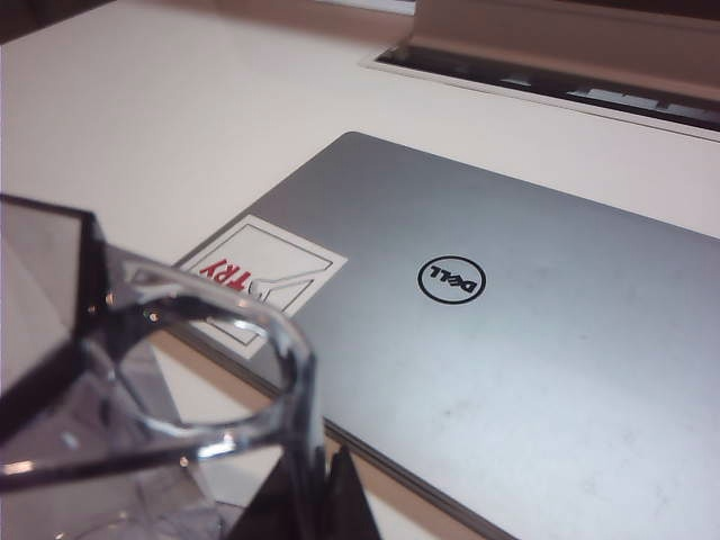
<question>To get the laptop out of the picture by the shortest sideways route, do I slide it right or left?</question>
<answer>right</answer>
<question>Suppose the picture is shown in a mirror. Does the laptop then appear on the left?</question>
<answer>yes</answer>
